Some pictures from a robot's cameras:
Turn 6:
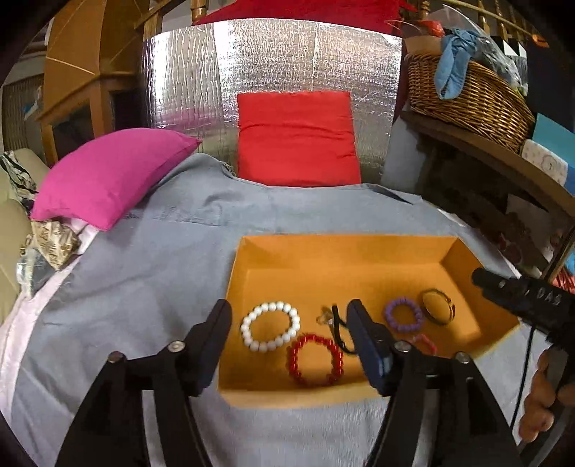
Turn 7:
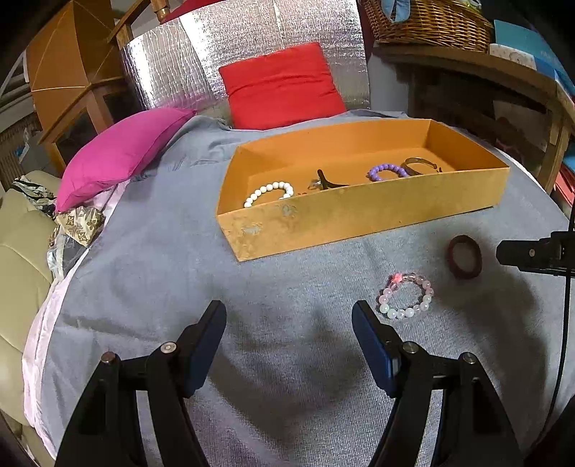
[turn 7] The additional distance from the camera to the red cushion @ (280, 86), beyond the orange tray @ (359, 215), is 43 centimeters.
